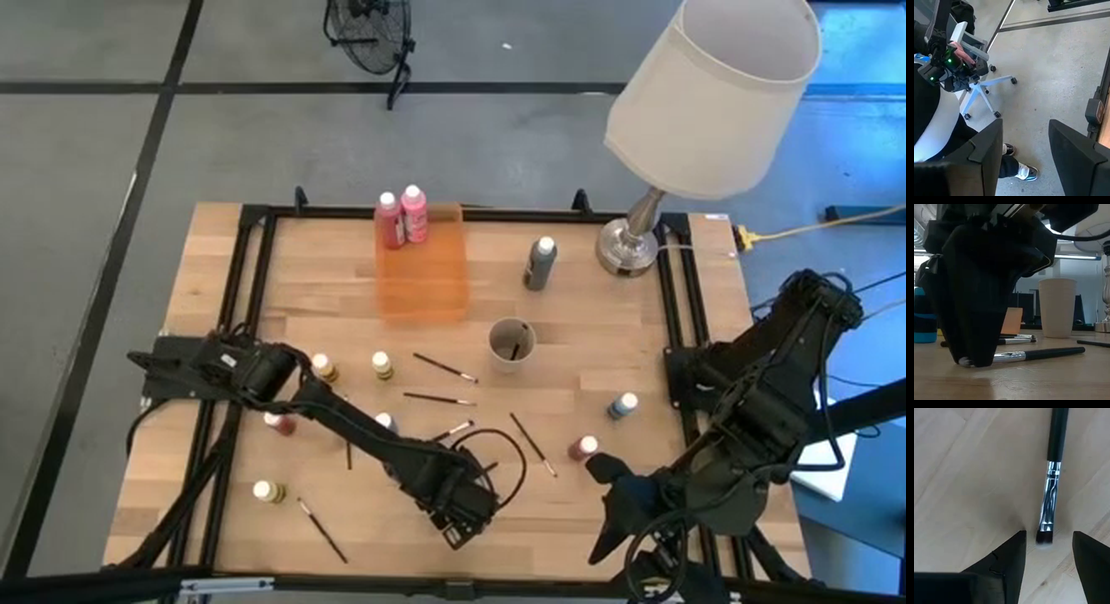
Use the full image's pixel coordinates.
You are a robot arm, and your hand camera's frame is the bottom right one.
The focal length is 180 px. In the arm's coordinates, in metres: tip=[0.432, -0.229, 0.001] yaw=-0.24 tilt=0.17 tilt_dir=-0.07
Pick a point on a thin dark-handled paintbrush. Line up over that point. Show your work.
Thin dark-handled paintbrush: pixel (1048, 501)
Spot straight below the gripper: (1048, 538)
Offset right in the image: about -0.002 m
Offset up in the image: about 0.024 m
Image right, in the arm's axes = (cos(yaw), sin(yaw)) = (cos(-0.24), sin(-0.24)) = (0.971, -0.238)
Image up, in the arm's axes = (-sin(yaw), cos(yaw)) = (0.238, 0.971)
Move = offset right * image right + offset up * image up = -0.002 * (0.971, -0.238) + 0.024 * (0.238, 0.971) = (0.004, 0.024) m
Target = tip + move = (0.432, -0.229) + (0.004, 0.024) = (0.436, -0.205) m
Distance to move = sqrt(0.004^2 + 0.024^2) = 0.024 m
Lined up to begin with (within 0.02 m)? 0.024 >= 0.02, so no
